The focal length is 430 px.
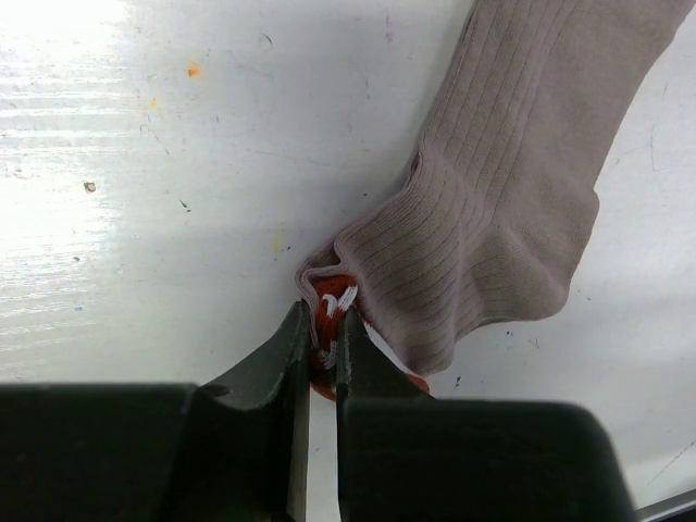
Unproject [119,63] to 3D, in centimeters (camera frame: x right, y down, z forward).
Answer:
(-5.9, -5.2, 10.9)

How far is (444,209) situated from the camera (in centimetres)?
15.4

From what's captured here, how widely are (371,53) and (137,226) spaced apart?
8.8 cm

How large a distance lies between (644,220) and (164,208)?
8.13 inches

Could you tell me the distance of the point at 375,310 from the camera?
0.164 metres

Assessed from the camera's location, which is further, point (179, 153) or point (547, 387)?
point (547, 387)

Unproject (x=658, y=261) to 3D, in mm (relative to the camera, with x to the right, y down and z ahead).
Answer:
(159, -1, 214)

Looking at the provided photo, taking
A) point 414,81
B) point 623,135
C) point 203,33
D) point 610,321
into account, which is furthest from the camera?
point 610,321

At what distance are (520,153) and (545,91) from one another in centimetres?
2.2

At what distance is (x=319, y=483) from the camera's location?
0.671 ft

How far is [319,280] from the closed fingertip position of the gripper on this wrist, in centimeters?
1.3

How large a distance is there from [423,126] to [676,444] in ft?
1.089

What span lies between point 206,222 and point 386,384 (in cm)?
8.2

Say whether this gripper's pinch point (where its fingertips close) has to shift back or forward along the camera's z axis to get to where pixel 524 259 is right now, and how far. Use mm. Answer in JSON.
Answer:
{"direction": "forward", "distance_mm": 28}

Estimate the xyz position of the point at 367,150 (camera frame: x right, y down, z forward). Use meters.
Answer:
(0.007, -0.037, 0.140)

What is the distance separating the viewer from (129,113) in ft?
0.375

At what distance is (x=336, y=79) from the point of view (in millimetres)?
128

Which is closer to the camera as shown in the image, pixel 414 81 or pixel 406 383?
pixel 406 383

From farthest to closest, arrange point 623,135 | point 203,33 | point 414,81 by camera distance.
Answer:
point 623,135 → point 414,81 → point 203,33

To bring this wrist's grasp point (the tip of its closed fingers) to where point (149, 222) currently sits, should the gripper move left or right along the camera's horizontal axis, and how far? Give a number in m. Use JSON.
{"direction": "left", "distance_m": 0.054}

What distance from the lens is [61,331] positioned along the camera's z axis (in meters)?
0.134

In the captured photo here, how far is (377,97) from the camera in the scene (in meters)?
0.134

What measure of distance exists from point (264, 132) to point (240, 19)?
30mm

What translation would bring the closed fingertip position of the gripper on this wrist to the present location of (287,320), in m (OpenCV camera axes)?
(-0.011, -0.001, -0.024)

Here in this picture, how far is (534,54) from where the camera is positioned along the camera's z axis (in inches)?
5.62

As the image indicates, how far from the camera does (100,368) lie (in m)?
0.143

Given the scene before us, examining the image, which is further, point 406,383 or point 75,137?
point 75,137
